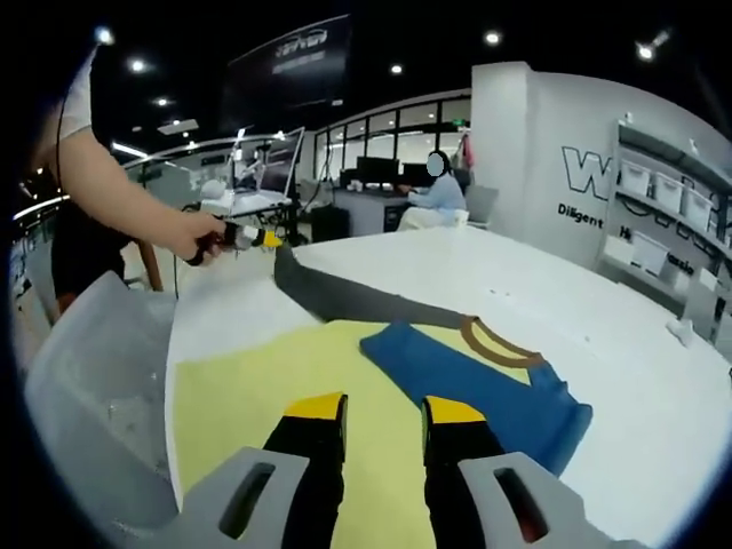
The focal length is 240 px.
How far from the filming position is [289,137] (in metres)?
0.672

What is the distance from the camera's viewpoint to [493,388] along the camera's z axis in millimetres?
238

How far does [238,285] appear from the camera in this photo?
447mm

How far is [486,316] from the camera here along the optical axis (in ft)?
1.270

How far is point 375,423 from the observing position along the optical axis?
20.7cm

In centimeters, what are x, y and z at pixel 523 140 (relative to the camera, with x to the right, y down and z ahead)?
(146.3, -149.2, 180.3)

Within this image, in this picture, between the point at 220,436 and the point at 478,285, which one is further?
the point at 478,285

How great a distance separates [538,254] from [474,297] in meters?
0.558

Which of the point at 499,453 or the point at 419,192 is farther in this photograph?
the point at 419,192

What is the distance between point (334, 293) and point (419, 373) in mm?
229

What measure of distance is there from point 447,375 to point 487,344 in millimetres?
93

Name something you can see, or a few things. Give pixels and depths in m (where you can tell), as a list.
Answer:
- long dark grey strip (343,295): 0.427 m
- pale yellow rectangular template (275,366): 0.264 m
- tan collar band (499,356)
- white desk (595,297)

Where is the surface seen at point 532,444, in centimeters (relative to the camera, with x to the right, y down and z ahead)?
(14.9, 15.3, 16.3)

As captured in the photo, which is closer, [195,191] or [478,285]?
[478,285]

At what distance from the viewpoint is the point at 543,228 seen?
2.065 m

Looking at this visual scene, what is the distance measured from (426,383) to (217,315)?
0.348 meters

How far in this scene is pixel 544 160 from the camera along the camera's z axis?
1.822 m

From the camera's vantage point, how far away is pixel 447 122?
3.123m
